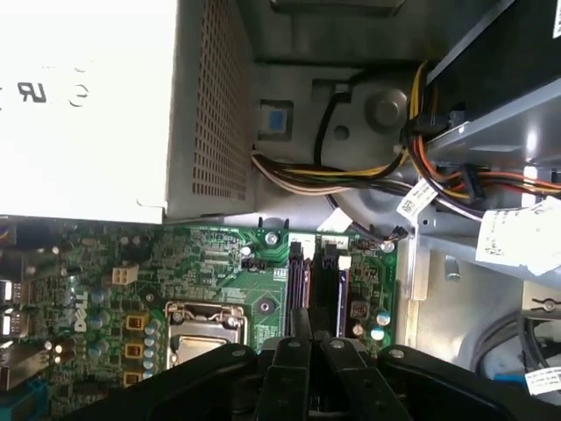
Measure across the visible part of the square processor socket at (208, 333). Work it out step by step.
True span: about 5.0 cm
Endpoints: (168, 335), (247, 332)
Span in pixels = sqrt((247 - 168)^2 + (335 - 332)^2) = 79 px
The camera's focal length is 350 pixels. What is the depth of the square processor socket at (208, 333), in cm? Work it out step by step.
Distance = focal length * true span / span in pixels = 350 * 5.0 / 79 = 22.2 cm
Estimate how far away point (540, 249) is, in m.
0.099
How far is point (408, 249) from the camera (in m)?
0.222
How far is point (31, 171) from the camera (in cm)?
7.8
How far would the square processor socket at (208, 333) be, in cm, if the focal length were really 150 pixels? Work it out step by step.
Distance = focal length * true span / span in pixels = 150 * 5.0 / 79 = 9.5 cm
